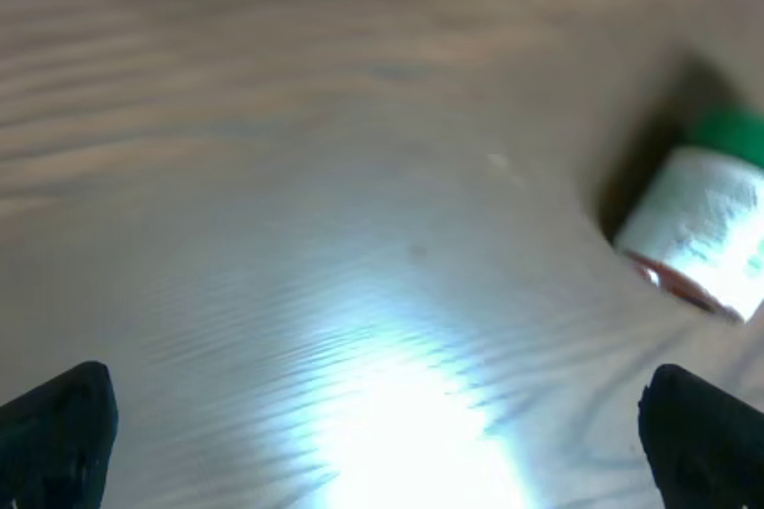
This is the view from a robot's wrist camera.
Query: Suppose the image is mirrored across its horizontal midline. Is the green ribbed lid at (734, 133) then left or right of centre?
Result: right
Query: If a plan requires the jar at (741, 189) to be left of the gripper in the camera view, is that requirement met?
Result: no
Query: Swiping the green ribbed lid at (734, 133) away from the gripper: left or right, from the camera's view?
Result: right
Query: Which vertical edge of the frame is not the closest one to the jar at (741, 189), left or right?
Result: left
